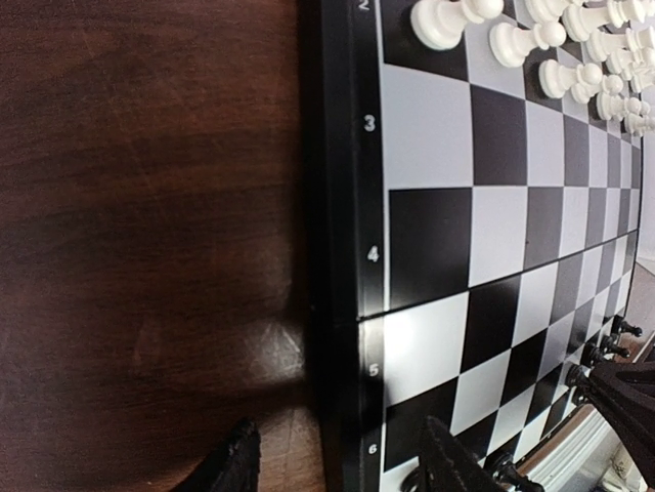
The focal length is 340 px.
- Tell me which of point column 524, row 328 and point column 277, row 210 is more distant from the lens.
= point column 524, row 328
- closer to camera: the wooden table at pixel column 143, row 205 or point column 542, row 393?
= wooden table at pixel column 143, row 205
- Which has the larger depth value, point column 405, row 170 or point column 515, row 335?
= point column 515, row 335
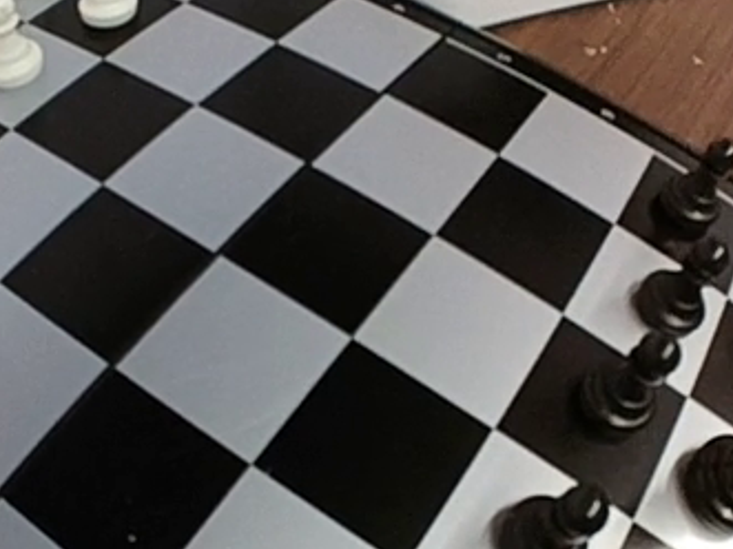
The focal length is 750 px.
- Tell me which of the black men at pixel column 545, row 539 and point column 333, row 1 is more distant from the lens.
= point column 333, row 1
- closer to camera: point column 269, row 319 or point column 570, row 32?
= point column 269, row 319
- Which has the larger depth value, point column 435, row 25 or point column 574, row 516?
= point column 435, row 25
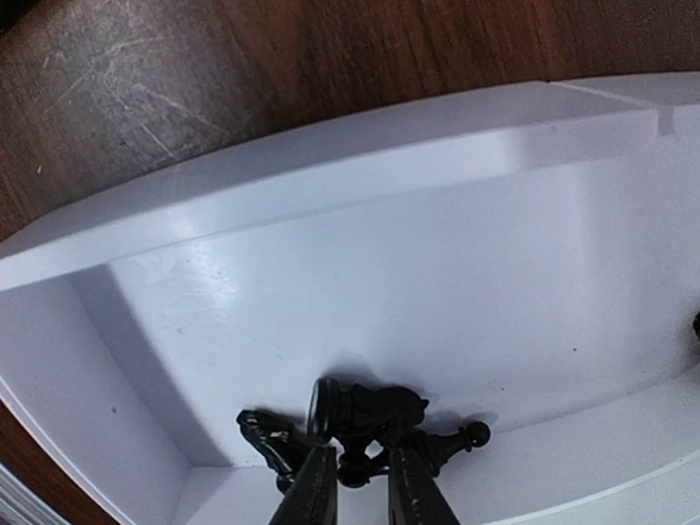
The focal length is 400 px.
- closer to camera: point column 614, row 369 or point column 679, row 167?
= point column 679, row 167
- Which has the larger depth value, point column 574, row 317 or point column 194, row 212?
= point column 574, row 317
